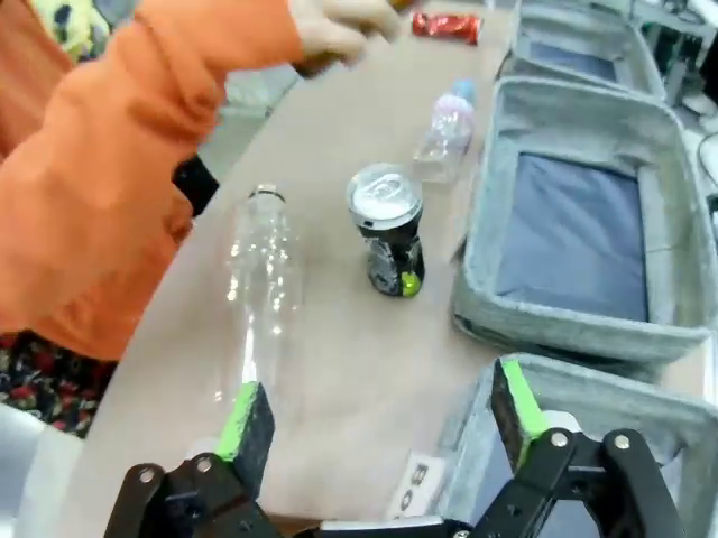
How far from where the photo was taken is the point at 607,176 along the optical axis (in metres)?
0.430

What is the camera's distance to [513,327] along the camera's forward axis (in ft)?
0.964

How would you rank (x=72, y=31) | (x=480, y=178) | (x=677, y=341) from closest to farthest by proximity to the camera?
(x=677, y=341)
(x=480, y=178)
(x=72, y=31)

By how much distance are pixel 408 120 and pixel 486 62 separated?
8.19 inches

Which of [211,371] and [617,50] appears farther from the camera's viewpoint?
[617,50]

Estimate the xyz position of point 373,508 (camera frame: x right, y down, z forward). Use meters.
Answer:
(0.011, 0.190, 0.295)

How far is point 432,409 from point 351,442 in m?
0.074

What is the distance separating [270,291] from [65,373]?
23.45 inches

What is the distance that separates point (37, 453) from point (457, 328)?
1804mm

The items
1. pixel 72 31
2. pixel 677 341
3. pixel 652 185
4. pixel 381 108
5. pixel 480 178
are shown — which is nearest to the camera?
pixel 677 341

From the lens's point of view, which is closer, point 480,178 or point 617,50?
point 480,178

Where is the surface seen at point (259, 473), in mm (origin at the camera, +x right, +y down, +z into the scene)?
(-31, 62, 115)

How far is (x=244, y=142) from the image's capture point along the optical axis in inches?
75.80

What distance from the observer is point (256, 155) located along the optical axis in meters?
0.520

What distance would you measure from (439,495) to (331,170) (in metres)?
0.380

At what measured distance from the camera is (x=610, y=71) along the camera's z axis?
1.795 feet

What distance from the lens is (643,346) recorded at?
258 mm

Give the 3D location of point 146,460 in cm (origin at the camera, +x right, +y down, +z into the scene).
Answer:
(-20.6, 17.9, 32.9)

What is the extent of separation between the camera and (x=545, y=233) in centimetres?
39.9

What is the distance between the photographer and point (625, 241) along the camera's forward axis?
38.3 centimetres

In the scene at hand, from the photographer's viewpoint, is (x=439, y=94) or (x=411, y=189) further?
(x=439, y=94)

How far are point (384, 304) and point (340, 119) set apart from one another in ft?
0.953

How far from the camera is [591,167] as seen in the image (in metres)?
0.439
